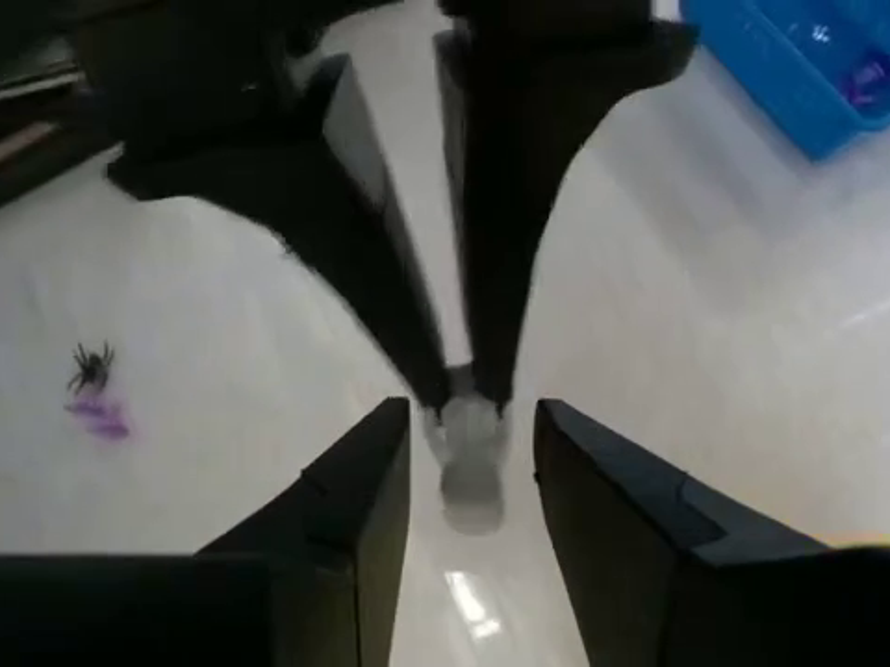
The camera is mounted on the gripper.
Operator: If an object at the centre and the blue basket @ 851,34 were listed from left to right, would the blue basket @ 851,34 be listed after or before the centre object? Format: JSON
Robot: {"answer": "after"}
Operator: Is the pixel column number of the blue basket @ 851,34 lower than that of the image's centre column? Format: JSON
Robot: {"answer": "no"}
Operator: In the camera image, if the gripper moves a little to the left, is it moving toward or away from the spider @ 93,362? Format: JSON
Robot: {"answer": "toward"}
